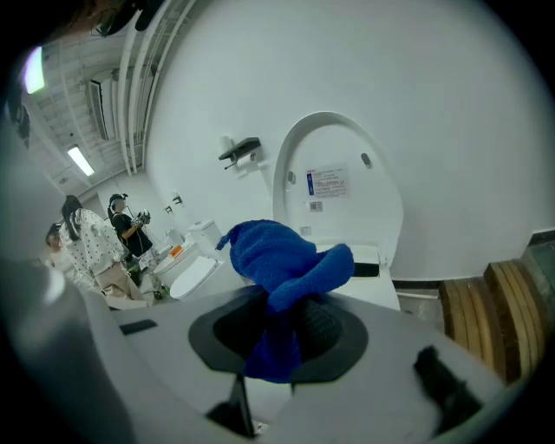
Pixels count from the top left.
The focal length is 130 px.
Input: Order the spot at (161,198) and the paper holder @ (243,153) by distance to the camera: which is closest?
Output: The paper holder @ (243,153) is closest.
